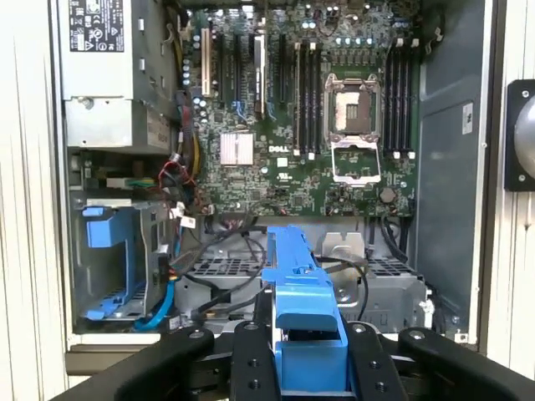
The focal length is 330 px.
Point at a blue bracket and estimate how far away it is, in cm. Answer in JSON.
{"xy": [313, 367], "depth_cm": 9.9}
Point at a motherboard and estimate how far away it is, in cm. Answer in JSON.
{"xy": [302, 88], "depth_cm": 45.2}
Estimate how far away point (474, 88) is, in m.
0.330
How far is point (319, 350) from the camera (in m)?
0.100
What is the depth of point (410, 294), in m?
0.377
